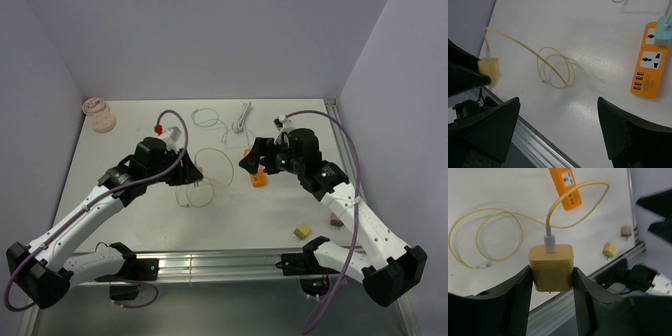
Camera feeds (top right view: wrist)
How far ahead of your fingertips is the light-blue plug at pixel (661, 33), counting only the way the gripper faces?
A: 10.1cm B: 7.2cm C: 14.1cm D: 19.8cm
C
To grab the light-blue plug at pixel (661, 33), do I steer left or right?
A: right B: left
A
